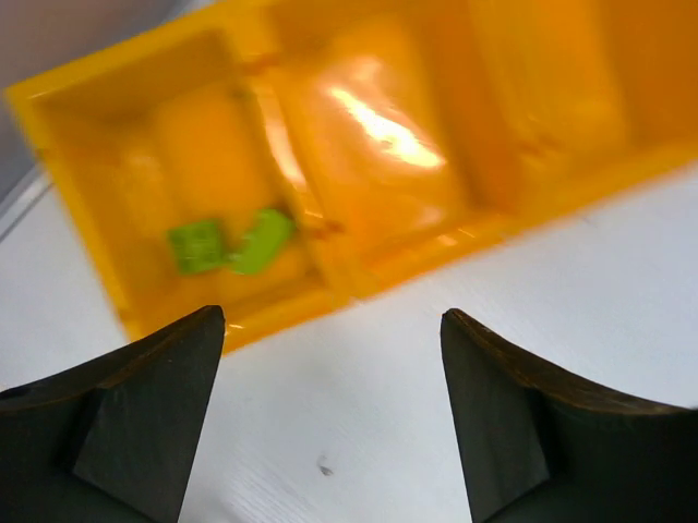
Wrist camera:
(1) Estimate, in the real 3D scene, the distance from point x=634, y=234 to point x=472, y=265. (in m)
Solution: Best guess: 0.12 m.
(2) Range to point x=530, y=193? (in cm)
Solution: 24 cm from the camera.
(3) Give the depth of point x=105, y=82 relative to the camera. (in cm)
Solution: I'd estimate 20 cm.
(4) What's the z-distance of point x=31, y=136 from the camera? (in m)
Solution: Maybe 0.20 m.
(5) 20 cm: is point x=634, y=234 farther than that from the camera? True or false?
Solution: True
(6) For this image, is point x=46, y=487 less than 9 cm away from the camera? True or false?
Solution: True
